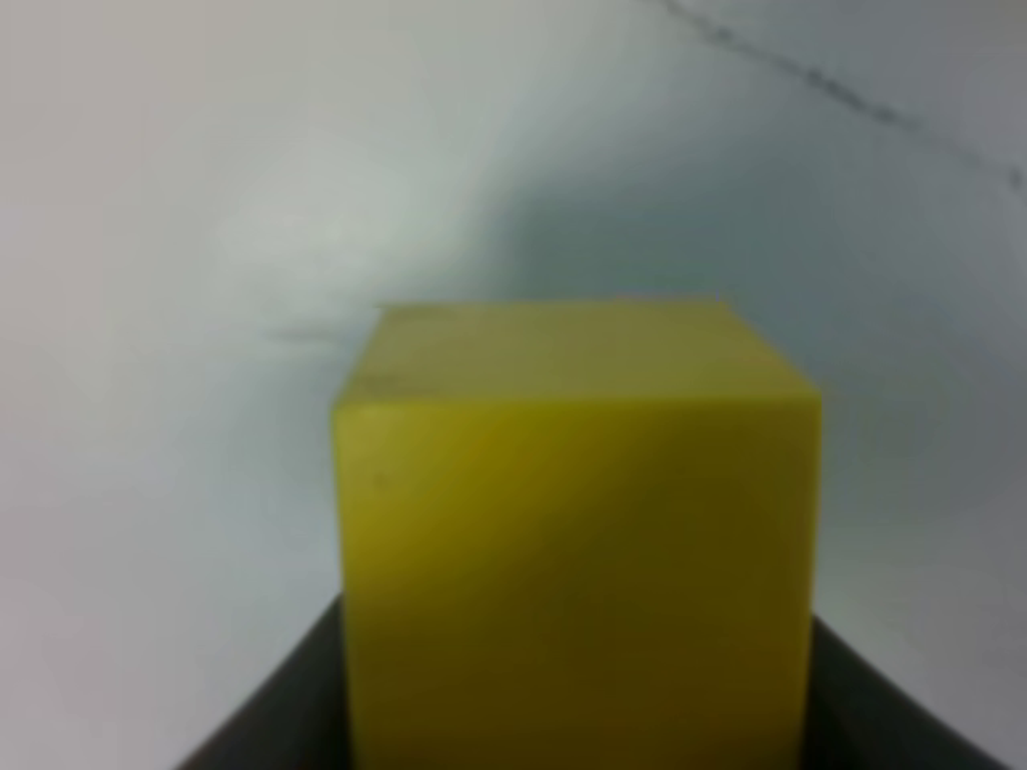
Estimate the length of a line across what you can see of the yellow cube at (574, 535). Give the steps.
Actual span ≈ 4.2 cm
Opposite edges: (340, 535), (814, 535)
Apparent span = 814 - 340 = 474 px
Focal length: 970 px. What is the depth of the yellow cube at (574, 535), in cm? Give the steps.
Distance = focal length * actual span / apparent span = 970 * 4.2 / 474 = 8.6 cm
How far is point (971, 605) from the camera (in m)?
0.181
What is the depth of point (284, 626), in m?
0.187
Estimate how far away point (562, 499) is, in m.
0.086
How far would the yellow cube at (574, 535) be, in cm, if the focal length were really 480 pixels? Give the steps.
Distance = focal length * actual span / apparent span = 480 * 4.2 / 474 = 4.3 cm
